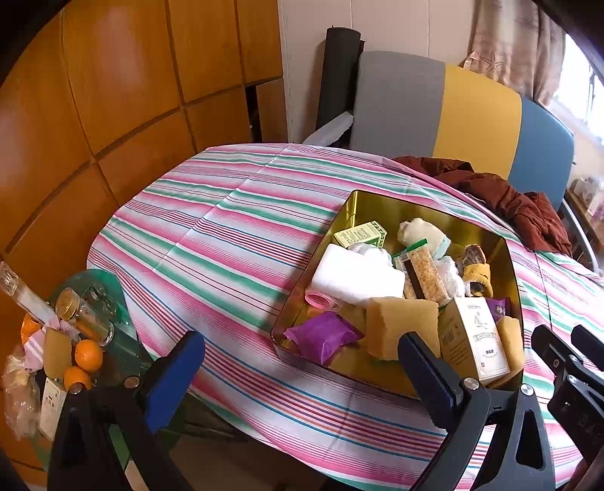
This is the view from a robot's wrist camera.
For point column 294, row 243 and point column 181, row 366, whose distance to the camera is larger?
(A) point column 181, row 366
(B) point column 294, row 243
B
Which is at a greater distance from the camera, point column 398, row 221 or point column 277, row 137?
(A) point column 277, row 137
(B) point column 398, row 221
A
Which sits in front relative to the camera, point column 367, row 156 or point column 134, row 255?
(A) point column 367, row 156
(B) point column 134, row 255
B
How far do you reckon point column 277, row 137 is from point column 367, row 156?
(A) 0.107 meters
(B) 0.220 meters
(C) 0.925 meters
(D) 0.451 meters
C
